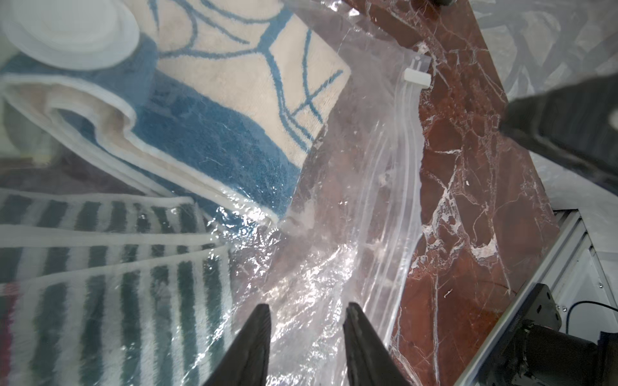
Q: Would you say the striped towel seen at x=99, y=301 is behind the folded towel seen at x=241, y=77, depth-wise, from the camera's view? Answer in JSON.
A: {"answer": false}
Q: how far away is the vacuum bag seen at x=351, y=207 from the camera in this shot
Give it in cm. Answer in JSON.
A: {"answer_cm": 23.3}
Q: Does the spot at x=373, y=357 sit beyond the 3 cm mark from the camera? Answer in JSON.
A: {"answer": true}
